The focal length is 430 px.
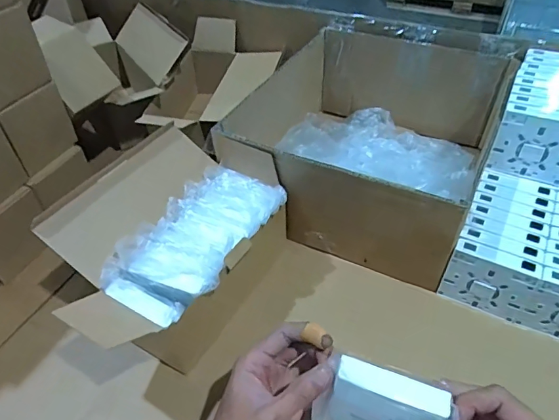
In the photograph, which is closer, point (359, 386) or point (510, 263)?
point (359, 386)

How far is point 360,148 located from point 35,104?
42.3cm

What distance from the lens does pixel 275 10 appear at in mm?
728

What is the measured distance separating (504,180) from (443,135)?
19.9cm

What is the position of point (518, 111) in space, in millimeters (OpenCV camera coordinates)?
(277, -114, 494)

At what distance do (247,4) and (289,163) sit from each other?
15.81 inches

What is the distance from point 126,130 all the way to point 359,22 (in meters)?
0.436

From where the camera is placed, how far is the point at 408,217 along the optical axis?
1.517 feet

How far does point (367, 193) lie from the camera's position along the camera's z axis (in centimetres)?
46.7

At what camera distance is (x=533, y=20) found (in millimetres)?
2200

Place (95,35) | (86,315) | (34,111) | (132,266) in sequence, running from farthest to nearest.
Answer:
(95,35) → (34,111) → (132,266) → (86,315)

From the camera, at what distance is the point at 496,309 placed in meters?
0.489

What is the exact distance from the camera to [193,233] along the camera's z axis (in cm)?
47.6

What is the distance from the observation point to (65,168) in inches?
23.66

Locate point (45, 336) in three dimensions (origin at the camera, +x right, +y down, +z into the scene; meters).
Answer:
(-0.272, 0.147, 0.496)

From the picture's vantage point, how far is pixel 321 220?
525 mm

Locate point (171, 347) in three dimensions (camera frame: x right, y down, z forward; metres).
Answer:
(-0.123, 0.157, 0.485)

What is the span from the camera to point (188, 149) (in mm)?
545

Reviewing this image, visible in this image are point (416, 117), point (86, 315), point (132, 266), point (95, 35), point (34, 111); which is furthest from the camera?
point (95, 35)

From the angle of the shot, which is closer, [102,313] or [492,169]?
[102,313]

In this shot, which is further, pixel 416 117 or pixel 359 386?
pixel 416 117

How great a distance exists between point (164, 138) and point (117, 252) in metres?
0.162

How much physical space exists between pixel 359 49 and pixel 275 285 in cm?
41.8
